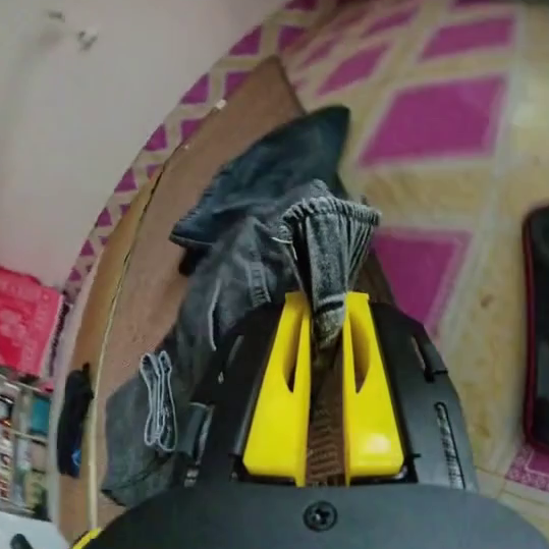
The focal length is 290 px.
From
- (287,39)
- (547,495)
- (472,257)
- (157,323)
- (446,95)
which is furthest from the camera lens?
(287,39)

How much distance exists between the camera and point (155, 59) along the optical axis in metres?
1.60

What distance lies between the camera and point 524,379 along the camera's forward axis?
0.17 m

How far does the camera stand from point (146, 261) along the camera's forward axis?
1104 millimetres

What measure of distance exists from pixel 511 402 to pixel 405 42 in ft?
2.70

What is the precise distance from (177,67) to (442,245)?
2133 millimetres

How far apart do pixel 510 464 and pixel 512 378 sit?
0.08 m

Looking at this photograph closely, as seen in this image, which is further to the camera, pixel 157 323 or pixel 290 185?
pixel 157 323

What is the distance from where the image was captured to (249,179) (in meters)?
0.56

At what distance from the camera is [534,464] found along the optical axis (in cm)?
13.5

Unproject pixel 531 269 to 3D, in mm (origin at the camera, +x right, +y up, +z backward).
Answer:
(231, 9, -196)

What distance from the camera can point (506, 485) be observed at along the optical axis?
0.468ft

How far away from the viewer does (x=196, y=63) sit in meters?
1.66

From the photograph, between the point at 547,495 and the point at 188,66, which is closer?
the point at 547,495

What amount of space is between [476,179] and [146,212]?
1660 mm

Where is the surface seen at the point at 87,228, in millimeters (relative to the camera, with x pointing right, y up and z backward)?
(-1819, 453, -2516)

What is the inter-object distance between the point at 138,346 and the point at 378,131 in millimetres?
816

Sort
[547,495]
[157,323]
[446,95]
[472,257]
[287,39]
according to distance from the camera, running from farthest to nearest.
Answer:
[287,39] > [157,323] > [446,95] > [472,257] > [547,495]

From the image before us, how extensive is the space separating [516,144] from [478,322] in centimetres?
24.3

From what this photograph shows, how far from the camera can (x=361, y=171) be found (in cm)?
44.2

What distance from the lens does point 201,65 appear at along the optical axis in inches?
65.91

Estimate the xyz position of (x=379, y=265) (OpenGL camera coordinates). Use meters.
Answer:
(0.126, 0.012, -0.334)

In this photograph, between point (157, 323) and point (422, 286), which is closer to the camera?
point (422, 286)
